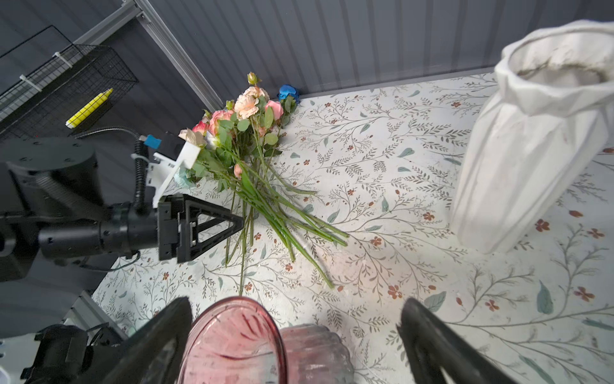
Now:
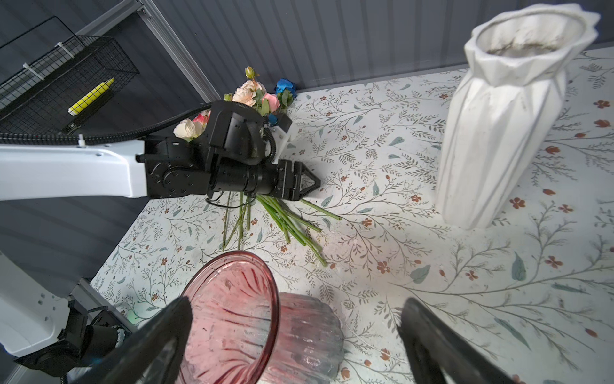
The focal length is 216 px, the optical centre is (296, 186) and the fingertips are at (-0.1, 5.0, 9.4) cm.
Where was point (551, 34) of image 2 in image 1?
[596, 54]
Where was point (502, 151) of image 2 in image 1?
[534, 182]
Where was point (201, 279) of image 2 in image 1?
[201, 325]
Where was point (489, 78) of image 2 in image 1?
[524, 106]
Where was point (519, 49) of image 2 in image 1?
[556, 69]
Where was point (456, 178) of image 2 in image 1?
[477, 203]
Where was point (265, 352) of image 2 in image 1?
out of view
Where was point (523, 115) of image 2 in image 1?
[563, 147]
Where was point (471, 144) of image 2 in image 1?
[498, 173]
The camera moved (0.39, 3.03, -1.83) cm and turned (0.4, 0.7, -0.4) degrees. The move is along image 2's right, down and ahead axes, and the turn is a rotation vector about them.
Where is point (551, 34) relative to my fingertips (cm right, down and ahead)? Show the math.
Same point in image 1: (596, 54)
Lens distortion: small
Corrected for the turn = (596, 54) rotated by (-0.4, -0.7, 0.4) degrees = (588, 60)
Parallax in x = 588 − 551 = 37 px
Pixels from centre = 588 − 296 = 292 px
Depth = (focal length × move right − pixels from centre × move ahead) / parallax = (216 × 0.39 − 292 × (-1.83)) / 37 = (84.24 − (-534.36)) / 37 = 618.6 / 37 = 16.7 cm
Right of the camera ≈ 19.8 cm
Down from the camera ≈ -11.1 cm
Offset = (right, down, depth) − fingertips = (19.8, -11.1, 16.7) − (-0.1, 5.0, 9.4) = (19.9, -16.1, 7.3) cm
Between the fingers? no
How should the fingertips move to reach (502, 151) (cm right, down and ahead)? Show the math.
Same point in image 1: (534, 182)
Lens distortion: small
Corrected for the turn = (534, 182) rotated by (-0.4, -0.7, 0.4) degrees = (528, 185)
Parallax in y = 185 − 151 = 34 px
Pixels from centre = 185 − 186 = -1 px
Depth = (focal length × move down − pixels from centre × move ahead) / parallax = (216 × 3.03 − (-1) × (-1.83)) / 34 = (654.48 − 1.83) / 34 = 652.65 / 34 = 19.2 cm
Right of the camera ≈ 18.5 cm
Down from the camera ≈ -2.9 cm
Offset = (right, down, depth) − fingertips = (18.5, -2.9, 19.2) − (-0.1, 5.0, 9.4) = (18.6, -7.9, 9.8) cm
Between the fingers? no
